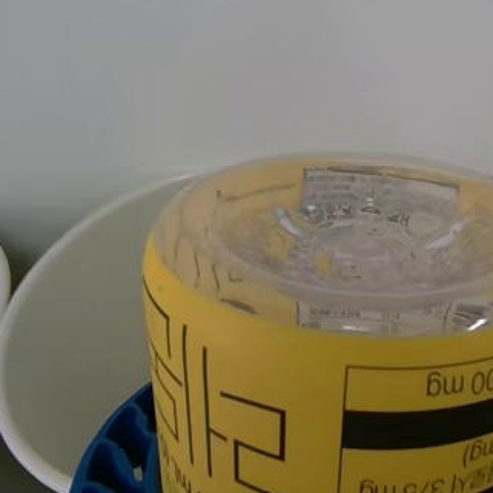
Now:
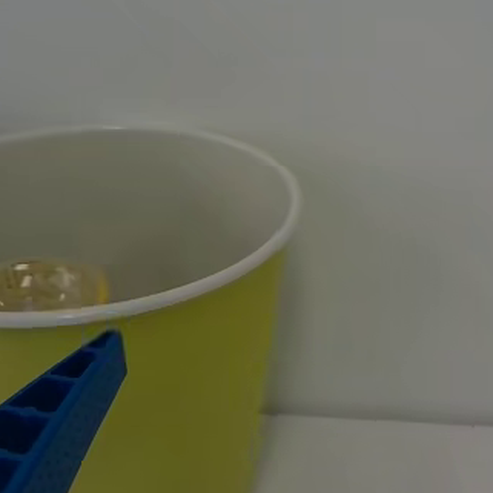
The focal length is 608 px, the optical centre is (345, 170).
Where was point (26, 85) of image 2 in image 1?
[77, 164]
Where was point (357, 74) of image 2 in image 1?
[414, 84]
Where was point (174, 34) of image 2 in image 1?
[218, 87]
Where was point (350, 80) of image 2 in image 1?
[408, 90]
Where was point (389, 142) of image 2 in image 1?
[452, 136]
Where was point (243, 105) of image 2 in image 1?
[302, 135]
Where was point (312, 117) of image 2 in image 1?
[373, 131]
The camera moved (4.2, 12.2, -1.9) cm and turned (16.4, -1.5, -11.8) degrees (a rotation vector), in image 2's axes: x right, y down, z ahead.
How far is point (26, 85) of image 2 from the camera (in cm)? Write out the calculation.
Same point in image 1: (77, 164)
Lens distortion: small
With the camera's turn undone = (77, 164) rotated by (-16.4, 1.5, 11.8) degrees = (78, 285)
Disparity in y = 285 - 85 = 200 px
Pixels from centre = 285 - 170 = 115 px
Depth = (focal length · move down - pixels from centre · move ahead) / disparity = (608 · 12.2 - 115 · (-1.9)) / 200 = (7417.6 - (-218.5)) / 200 = 7636.1 / 200 = 38.2 cm
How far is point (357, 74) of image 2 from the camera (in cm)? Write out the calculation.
Same point in image 1: (414, 84)
Lens distortion: small
With the camera's turn undone = (414, 84) rotated by (-16.4, 1.5, 11.8) degrees = (429, 276)
Disparity in y = 276 - 74 = 202 px
Pixels from centre = 276 - 170 = 106 px
Depth = (focal length · move down - pixels from centre · move ahead) / disparity = (608 · 12.2 - 106 · (-1.9)) / 202 = (7417.6 - (-201.4)) / 202 = 7619 / 202 = 37.7 cm
